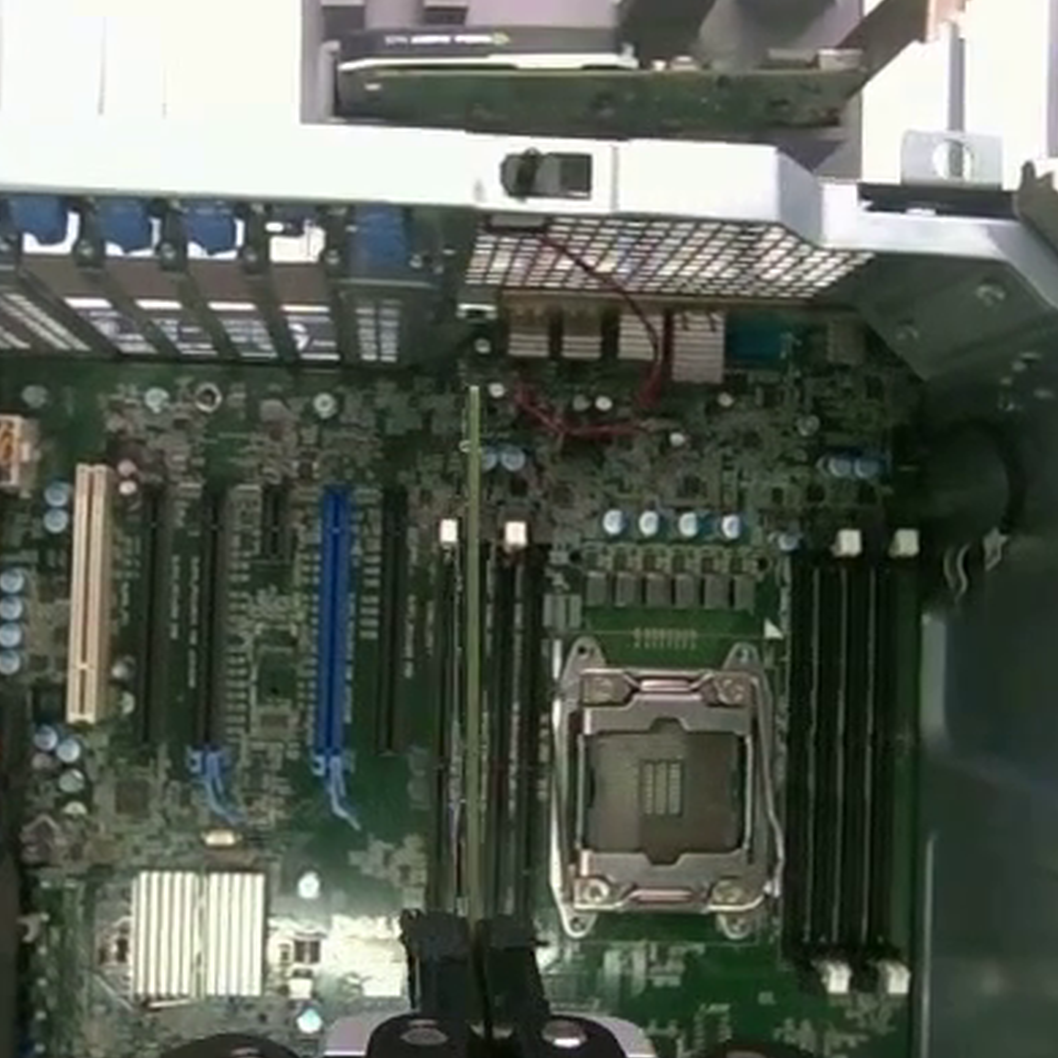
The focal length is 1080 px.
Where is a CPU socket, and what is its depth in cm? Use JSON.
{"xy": [667, 811], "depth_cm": 37.1}
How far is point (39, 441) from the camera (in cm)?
37.0
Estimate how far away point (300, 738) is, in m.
0.370
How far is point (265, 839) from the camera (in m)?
0.368
